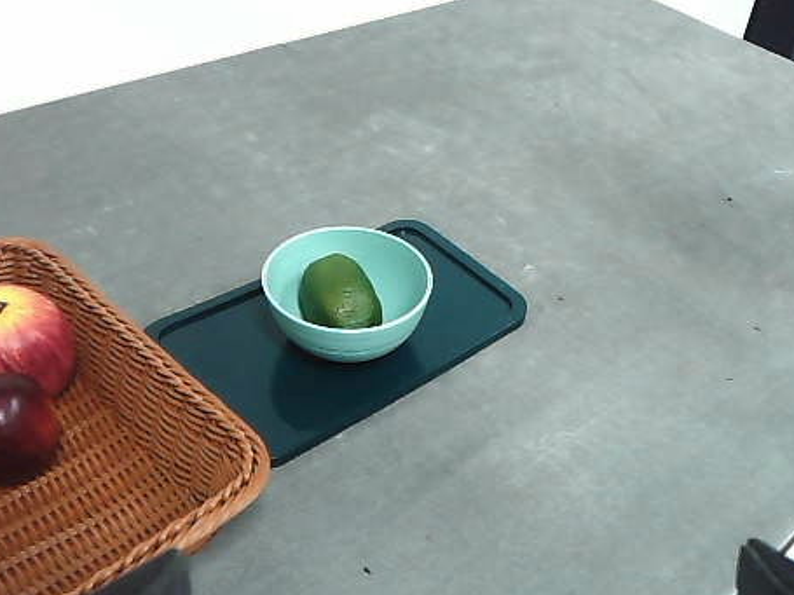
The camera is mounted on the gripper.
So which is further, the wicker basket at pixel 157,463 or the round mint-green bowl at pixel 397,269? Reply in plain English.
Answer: Given the wicker basket at pixel 157,463 and the round mint-green bowl at pixel 397,269, the farther one from the lens is the round mint-green bowl.
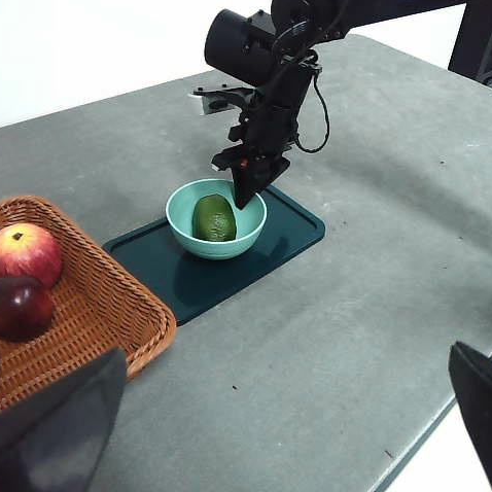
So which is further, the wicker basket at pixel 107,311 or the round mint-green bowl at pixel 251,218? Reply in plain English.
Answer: Given the wicker basket at pixel 107,311 and the round mint-green bowl at pixel 251,218, the farther one from the lens is the round mint-green bowl.
